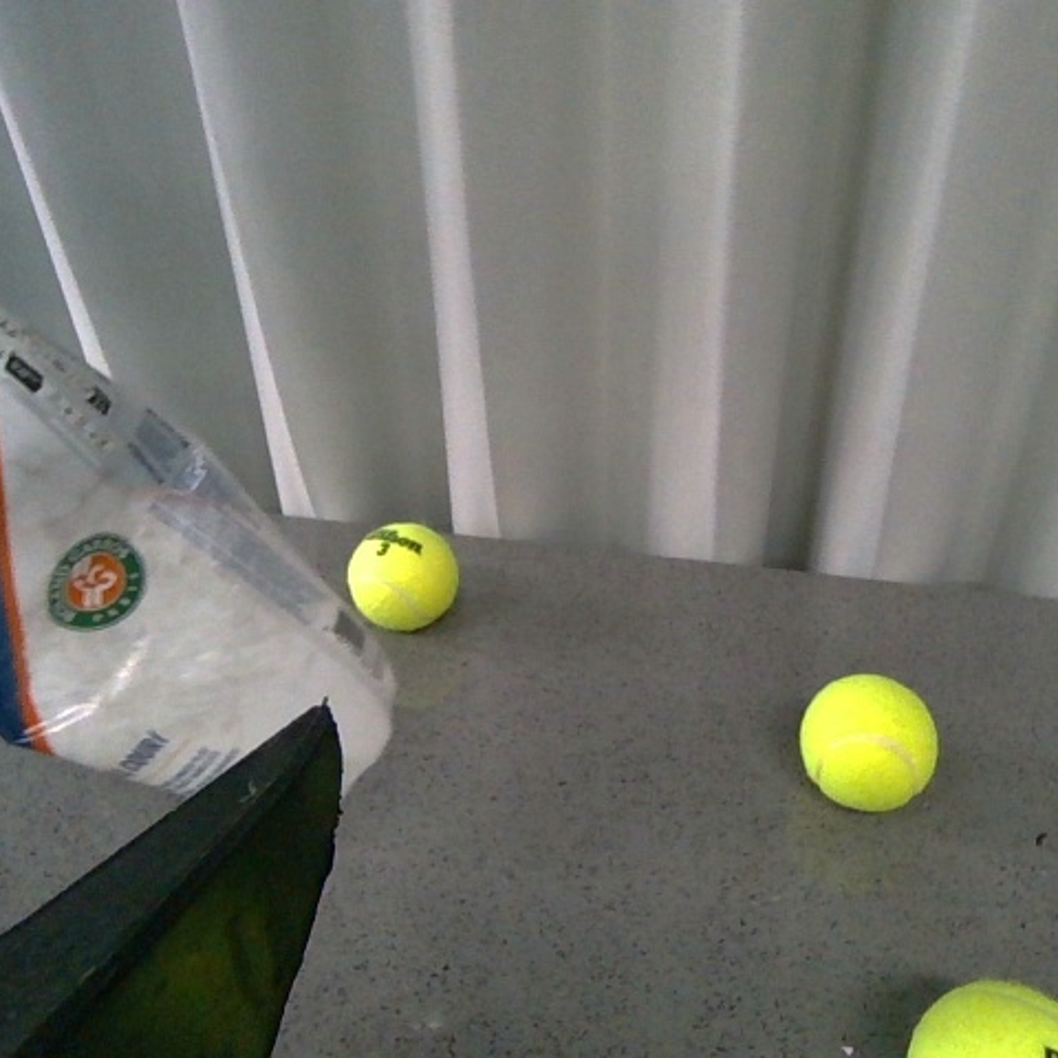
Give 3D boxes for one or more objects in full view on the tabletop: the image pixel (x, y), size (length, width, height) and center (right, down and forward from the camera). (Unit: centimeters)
- yellow tennis ball: [867, 741], [6.3, 4.2, 6.3], [16.8, 11.7, 42.5] cm

